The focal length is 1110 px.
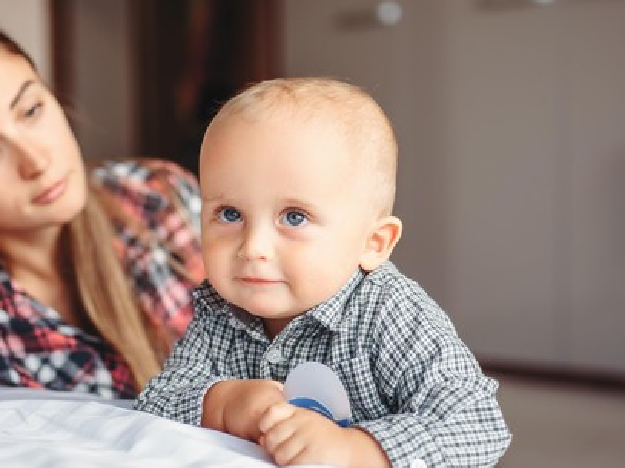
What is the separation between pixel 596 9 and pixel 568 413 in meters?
1.25

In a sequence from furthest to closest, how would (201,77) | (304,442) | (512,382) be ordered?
1. (201,77)
2. (512,382)
3. (304,442)

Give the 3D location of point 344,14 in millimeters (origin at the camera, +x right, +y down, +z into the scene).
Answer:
(117, -816, 4197)

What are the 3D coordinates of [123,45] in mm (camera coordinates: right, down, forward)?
(-968, -966, 5678)

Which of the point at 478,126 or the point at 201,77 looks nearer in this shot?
the point at 478,126

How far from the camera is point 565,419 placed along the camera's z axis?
3.15m

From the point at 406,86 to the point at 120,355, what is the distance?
114 inches

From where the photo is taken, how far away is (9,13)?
3907mm

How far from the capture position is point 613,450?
2.77m

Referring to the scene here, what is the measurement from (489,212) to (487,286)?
25 centimetres

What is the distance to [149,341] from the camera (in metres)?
1.34

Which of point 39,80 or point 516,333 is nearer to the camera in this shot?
point 39,80

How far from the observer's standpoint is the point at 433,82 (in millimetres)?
3967

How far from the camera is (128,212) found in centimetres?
151

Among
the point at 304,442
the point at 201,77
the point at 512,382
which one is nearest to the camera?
the point at 304,442

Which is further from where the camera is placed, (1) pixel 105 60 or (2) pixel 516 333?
(1) pixel 105 60

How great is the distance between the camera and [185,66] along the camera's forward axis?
221 inches

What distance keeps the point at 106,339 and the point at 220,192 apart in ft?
1.63

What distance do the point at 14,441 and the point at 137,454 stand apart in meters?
0.09

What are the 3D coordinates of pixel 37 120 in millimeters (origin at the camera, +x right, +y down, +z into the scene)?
(-308, -127, 1232)

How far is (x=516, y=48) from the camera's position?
374cm

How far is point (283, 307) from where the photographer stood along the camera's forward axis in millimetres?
842

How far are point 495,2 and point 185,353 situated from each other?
3.06m
